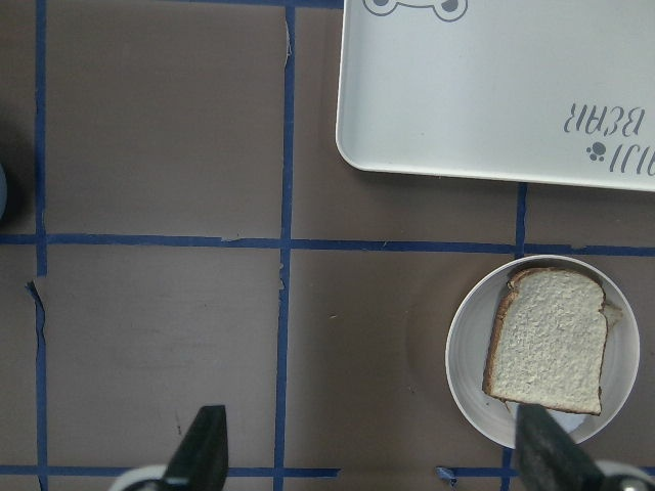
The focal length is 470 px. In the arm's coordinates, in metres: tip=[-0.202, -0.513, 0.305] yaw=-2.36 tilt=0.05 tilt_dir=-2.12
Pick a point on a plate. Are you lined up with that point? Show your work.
Plate: pixel (469, 335)
Spot straight below the gripper: (328, 277)
Error right in the image ~ 0.137 m
Error up in the image ~ -0.057 m
Image right, in the arm's axes = (cos(yaw), sin(yaw)) = (cos(-2.36), sin(-2.36)) = (-0.710, -0.704)
Image up, in the arm's axes = (-sin(yaw), cos(yaw)) = (0.704, -0.710)
Move = error right * image right + error up * image up = 0.137 * (-0.710, -0.704) + (-0.057) * (0.704, -0.710) = (-0.137, -0.056) m
New position = tip + move = (-0.202, -0.513) + (-0.137, -0.056) = (-0.339, -0.569) m
Distance to move = sqrt((-0.137)**2 + (-0.056)**2) = 0.148 m
Lined up (within 0.02 m)? 0.148 >= 0.02, so no
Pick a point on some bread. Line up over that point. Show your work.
Bread: pixel (549, 335)
Spot straight below the gripper: (328, 277)
Error right in the image ~ 0.212 m
Error up in the image ~ -0.056 m
Image right, in the arm's axes = (cos(yaw), sin(yaw)) = (cos(-2.36), sin(-2.36)) = (-0.710, -0.704)
Image up, in the arm's axes = (-sin(yaw), cos(yaw)) = (0.704, -0.710)
Move = error right * image right + error up * image up = 0.212 * (-0.710, -0.704) + (-0.056) * (0.704, -0.710) = (-0.190, -0.109) m
New position = tip + move = (-0.202, -0.513) + (-0.190, -0.109) = (-0.392, -0.622) m
Distance to move = sqrt((-0.190)**2 + (-0.109)**2) = 0.219 m
Lined up before moving (within 0.02 m)? 0.219 >= 0.02, so no
